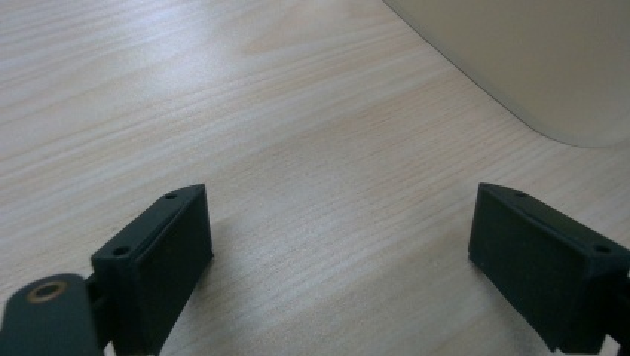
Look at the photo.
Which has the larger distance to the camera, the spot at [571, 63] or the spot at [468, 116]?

Probably the spot at [468, 116].

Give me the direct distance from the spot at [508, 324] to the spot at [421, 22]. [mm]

About 130 mm apart.

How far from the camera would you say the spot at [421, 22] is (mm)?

Estimated at 151 mm.

